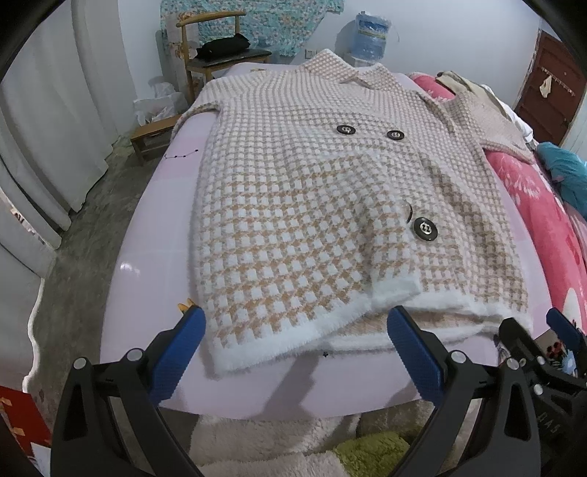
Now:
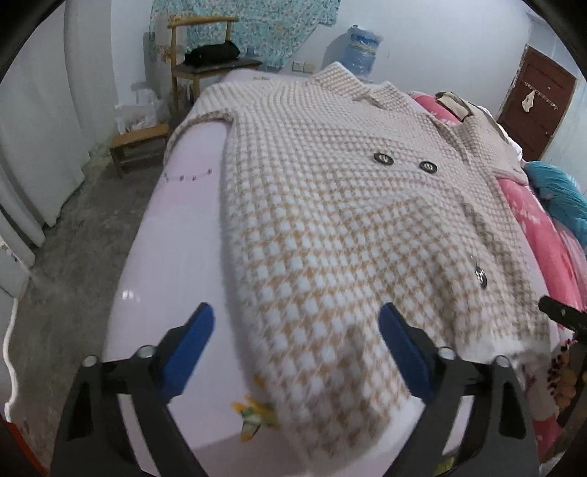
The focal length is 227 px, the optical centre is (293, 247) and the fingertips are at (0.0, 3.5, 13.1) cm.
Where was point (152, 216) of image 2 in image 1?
[149, 191]
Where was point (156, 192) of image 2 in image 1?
[156, 171]
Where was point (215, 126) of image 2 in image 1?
[207, 115]
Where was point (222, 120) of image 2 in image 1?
[214, 110]
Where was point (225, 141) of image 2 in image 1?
[212, 126]
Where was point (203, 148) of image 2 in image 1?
[195, 133]
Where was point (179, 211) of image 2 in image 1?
[170, 180]
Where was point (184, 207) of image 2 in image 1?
[174, 177]
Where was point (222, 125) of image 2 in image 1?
[213, 114]
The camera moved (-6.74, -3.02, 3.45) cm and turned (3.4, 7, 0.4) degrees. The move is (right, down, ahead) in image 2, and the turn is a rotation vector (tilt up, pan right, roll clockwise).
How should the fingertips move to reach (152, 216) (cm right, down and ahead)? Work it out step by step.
In image 1: (149, 191)
Lens distortion: too large to triangulate
Depth ≈ 15.2 cm
Right of the camera ≈ -11.1 cm
Down from the camera ≈ -2.4 cm
From the fingertips = (right, down, depth) - fingertips = (-11.1, -2.4, 15.2) - (0.0, 3.5, 13.1) = (-11.1, -5.9, 2.1) cm
Between the fingers? no
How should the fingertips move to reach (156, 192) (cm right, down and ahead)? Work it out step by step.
In image 1: (156, 171)
Lens distortion: too large to triangulate
Depth ≈ 16.7 cm
Right of the camera ≈ -11.9 cm
Down from the camera ≈ -4.7 cm
From the fingertips = (right, down, depth) - fingertips = (-11.9, -4.7, 16.7) - (0.0, 3.5, 13.1) = (-11.9, -8.2, 3.6) cm
Between the fingers? no
